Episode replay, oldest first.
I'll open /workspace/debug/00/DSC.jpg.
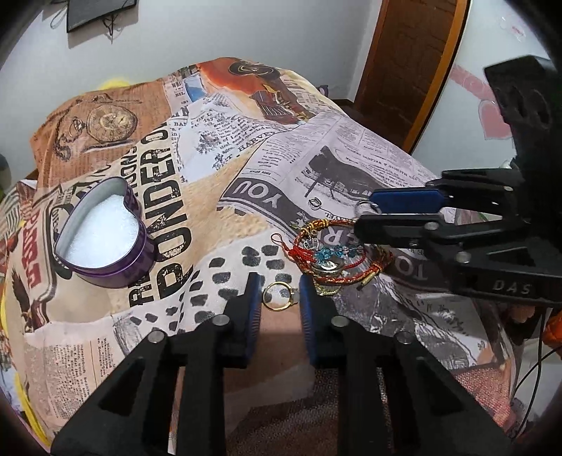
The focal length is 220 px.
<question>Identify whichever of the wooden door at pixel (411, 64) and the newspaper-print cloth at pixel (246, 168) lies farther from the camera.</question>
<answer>The wooden door.</answer>
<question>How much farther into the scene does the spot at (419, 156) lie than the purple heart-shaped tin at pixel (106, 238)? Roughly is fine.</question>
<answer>~90 cm.</answer>
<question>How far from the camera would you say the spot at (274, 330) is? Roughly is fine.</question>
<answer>~10 cm.</answer>
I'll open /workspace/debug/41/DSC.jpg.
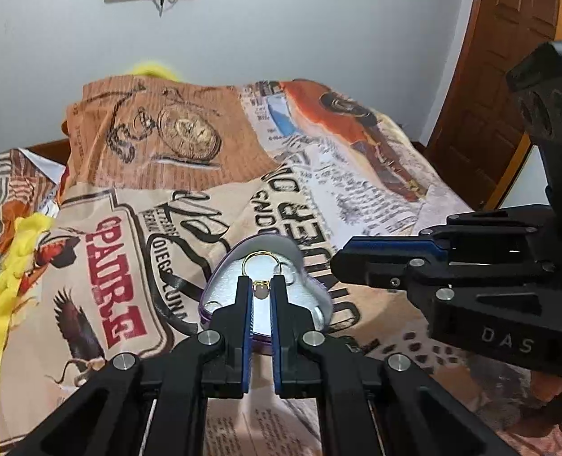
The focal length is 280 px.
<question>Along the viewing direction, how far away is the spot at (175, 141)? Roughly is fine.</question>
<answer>~44 cm.</answer>
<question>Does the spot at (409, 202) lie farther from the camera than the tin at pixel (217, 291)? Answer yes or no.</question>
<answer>Yes.</answer>
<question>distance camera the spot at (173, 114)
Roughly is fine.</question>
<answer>~45 cm.</answer>
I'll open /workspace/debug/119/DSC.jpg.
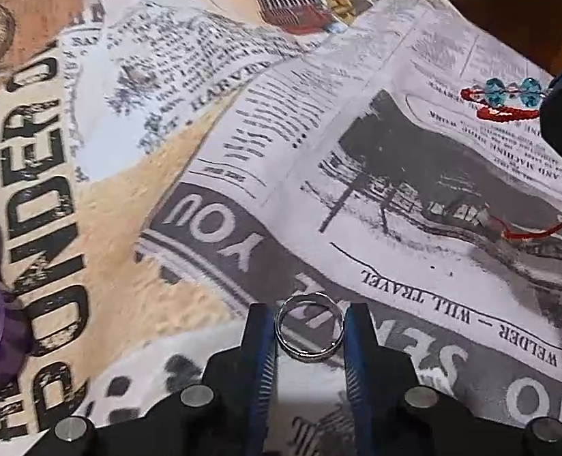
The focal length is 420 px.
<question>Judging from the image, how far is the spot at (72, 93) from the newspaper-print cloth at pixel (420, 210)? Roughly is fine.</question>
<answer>~21 cm.</answer>
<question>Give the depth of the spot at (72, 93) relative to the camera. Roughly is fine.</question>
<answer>~23 cm.</answer>
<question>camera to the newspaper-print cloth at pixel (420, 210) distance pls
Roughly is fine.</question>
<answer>~17 cm.</answer>
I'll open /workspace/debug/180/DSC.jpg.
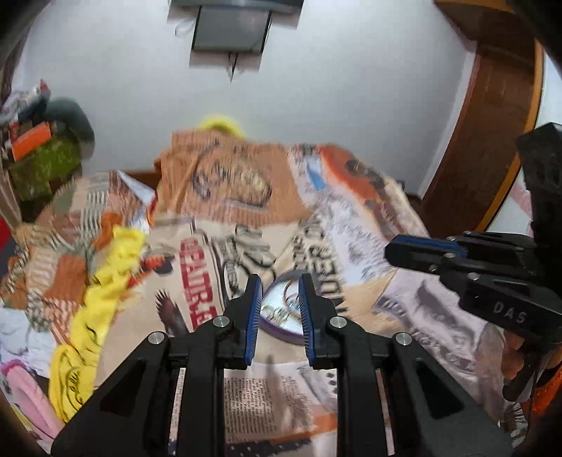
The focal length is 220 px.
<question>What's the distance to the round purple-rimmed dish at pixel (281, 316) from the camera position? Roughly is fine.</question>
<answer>~25 cm.</answer>
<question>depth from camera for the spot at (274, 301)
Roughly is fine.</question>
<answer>~27 cm.</answer>
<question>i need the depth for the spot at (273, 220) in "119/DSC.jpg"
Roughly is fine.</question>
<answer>~15 cm.</answer>
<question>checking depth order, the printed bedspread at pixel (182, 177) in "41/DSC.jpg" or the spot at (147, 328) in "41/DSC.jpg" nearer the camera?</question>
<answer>The spot at (147, 328) in "41/DSC.jpg".</answer>
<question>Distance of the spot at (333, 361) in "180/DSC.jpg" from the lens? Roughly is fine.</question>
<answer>~7 cm.</answer>
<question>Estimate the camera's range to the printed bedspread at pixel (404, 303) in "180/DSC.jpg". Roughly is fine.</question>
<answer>~27 cm.</answer>
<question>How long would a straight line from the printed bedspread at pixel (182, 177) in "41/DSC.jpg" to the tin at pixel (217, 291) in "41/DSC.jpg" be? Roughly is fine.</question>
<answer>~26 cm.</answer>
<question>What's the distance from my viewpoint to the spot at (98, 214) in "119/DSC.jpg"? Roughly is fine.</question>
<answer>~19 cm.</answer>
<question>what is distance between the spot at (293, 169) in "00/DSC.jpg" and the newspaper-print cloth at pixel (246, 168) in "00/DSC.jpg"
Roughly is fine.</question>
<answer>~4 cm.</answer>
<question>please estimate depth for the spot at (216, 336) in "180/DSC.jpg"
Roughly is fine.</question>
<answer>~7 cm.</answer>
